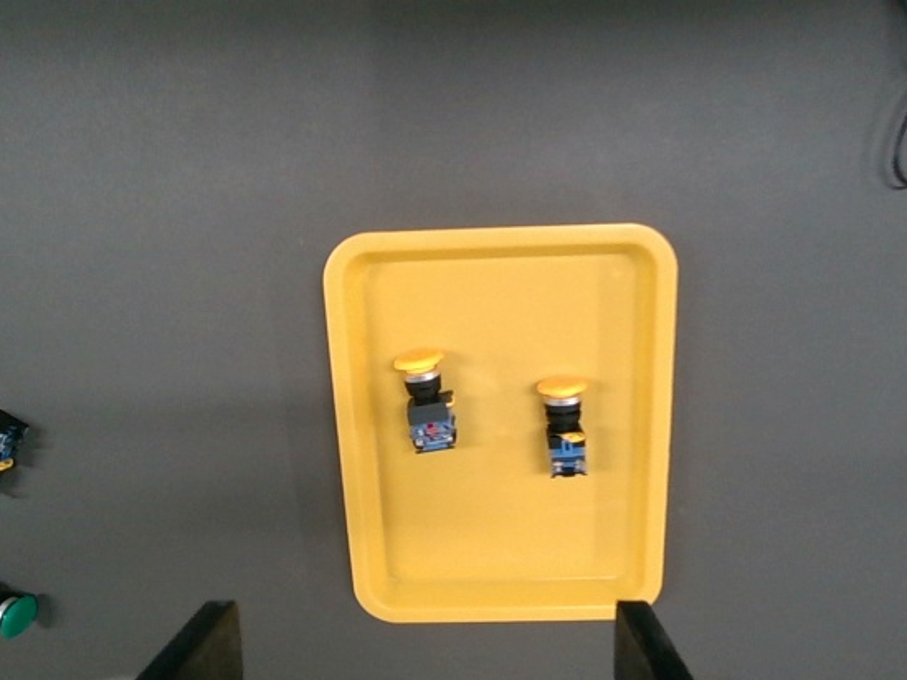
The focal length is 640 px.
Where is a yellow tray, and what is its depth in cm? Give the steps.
Location: (465, 532)
Opposite edges: (498, 228), (510, 619)
Size in the image = sqrt((510 - 498)^2 + (619 - 228)^2) = 391 px
True size ≈ 33.5 cm
Distance = focal length * true size / size in the image = 640 * 33.5 / 391 = 54.8 cm
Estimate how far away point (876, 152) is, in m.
0.473
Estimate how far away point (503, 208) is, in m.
0.496
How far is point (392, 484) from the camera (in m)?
0.559
